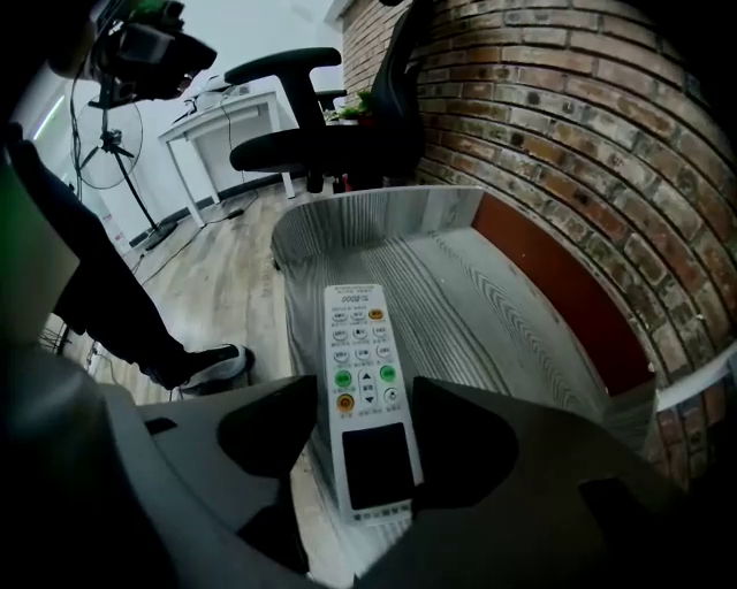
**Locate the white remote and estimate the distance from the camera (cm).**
(366, 379), 10 centimeters

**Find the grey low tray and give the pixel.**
(485, 300)

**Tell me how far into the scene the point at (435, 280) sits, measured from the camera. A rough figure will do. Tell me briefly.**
Approximately 18 centimeters.

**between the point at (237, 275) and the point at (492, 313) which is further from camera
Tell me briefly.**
The point at (237, 275) is farther.

